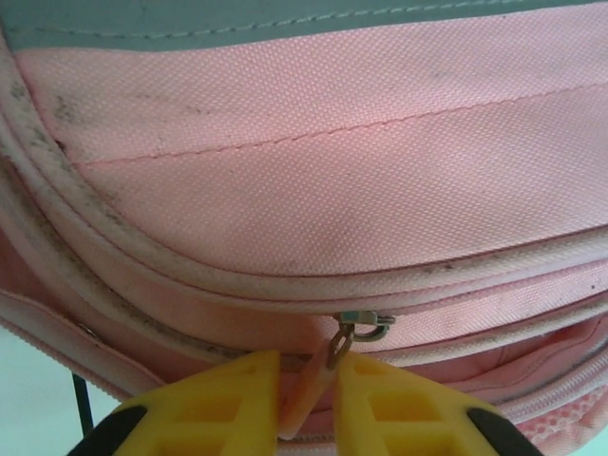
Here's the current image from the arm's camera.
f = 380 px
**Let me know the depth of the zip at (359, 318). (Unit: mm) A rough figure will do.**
79 millimetres.

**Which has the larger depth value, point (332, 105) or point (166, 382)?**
Point (166, 382).

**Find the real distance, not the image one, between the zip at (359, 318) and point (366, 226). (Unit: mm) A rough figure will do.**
20 millimetres.

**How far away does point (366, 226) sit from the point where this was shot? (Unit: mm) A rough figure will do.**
75 millimetres.

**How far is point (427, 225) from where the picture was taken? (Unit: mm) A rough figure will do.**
76 millimetres.

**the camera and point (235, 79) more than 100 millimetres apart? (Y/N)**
N.

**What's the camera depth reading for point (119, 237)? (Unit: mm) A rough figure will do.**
74 millimetres.

